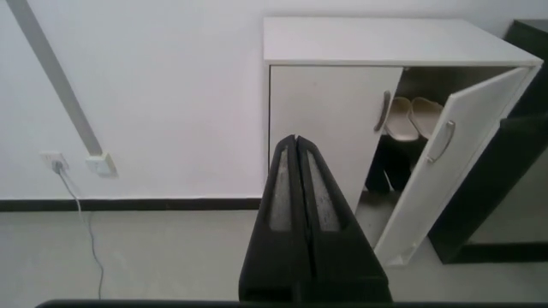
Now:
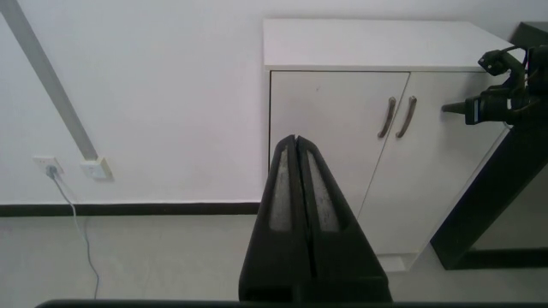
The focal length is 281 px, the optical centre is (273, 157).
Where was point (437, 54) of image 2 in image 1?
[430, 49]
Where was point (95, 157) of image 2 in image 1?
[100, 153]
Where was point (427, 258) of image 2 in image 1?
[425, 252]
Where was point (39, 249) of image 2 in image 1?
[45, 243]
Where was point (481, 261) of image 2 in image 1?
[478, 255]
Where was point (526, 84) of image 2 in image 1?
moved
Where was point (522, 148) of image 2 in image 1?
[516, 142]
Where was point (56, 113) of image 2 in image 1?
[62, 109]
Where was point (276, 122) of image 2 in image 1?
[276, 118]
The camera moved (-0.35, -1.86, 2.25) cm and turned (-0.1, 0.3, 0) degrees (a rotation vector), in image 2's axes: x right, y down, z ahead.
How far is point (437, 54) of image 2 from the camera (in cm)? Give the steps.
Match in image 1: (430, 49)
Lens distortion: small
With the camera's turn undone = (430, 49) rotated by (0.1, -0.3, 0) degrees = (428, 49)
Parallax in x = 428 - 437 = -9 px, too small to triangulate
Depth by eye: about 56.5 cm
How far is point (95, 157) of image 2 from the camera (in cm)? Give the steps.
Match in image 1: (100, 153)
Lens distortion: small
With the camera's turn undone = (100, 153) rotated by (0.1, -0.3, 0) degrees = (98, 152)
Parallax in y = 152 - 157 = -5 px, too small to triangulate
Depth by eye: about 103.3 cm
